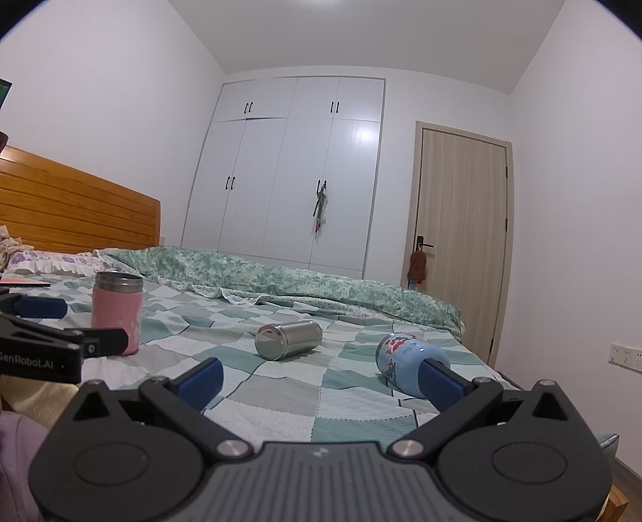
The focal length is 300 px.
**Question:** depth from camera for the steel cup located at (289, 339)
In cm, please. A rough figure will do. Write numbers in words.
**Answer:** fifty-one centimetres

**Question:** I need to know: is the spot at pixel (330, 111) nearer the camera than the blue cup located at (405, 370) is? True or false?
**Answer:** false

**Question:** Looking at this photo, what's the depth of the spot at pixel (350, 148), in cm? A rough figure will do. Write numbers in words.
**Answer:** two hundred thirty-five centimetres

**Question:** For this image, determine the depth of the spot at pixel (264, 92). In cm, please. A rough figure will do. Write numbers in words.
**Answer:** two hundred fifty centimetres

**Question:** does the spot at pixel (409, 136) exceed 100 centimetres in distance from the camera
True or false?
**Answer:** true

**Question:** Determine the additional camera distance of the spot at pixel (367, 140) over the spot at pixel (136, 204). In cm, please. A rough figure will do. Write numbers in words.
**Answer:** forty-five centimetres

